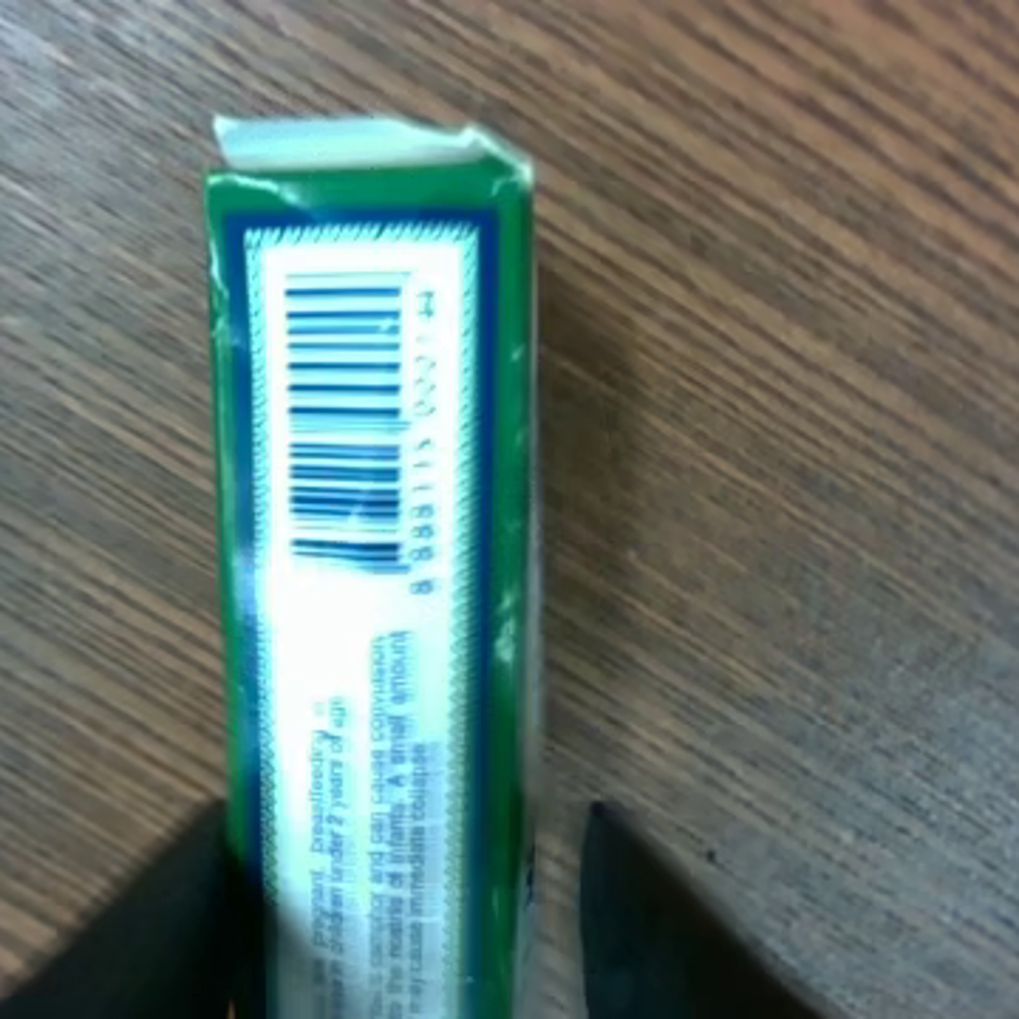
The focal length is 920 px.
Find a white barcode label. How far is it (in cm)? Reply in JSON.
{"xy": [366, 287], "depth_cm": 6.7}
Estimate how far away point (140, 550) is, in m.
0.109
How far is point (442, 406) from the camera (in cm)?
6.8
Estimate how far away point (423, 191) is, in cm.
6.5
